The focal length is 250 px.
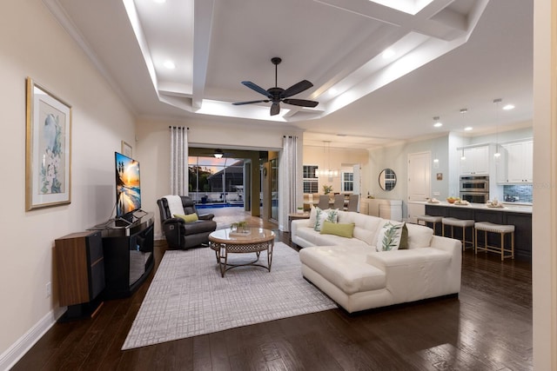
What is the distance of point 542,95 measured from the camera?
100cm

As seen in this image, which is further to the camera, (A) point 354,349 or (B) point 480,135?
(B) point 480,135

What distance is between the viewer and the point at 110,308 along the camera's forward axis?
2586 millimetres

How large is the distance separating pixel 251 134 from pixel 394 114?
11.3 ft

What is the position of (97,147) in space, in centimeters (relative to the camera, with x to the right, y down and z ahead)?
(-242, -51, 331)

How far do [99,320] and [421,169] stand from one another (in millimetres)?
8576

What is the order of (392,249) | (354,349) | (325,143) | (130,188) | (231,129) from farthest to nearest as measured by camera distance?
(325,143) > (231,129) > (130,188) > (392,249) > (354,349)

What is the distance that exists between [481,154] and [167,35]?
25.3 ft

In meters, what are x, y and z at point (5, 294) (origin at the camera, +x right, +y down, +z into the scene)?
(-1.89, 0.76, 1.71)

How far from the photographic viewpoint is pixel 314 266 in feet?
9.59

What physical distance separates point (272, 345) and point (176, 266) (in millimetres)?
2418

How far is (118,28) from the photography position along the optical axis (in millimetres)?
2559

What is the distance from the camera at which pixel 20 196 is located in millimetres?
1867

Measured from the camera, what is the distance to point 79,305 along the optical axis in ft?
7.80

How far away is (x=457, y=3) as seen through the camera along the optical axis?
8.15ft

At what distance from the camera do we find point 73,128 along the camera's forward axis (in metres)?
2.68

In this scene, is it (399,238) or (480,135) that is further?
(480,135)

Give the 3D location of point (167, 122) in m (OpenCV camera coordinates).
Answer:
(-2.60, -1.49, 5.80)

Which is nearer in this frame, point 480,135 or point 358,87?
point 358,87

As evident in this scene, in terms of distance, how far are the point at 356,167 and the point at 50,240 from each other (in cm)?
994

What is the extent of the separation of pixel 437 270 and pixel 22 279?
3.72m

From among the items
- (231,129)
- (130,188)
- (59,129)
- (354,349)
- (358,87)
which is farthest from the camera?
(231,129)

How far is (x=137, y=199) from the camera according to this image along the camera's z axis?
13.1ft
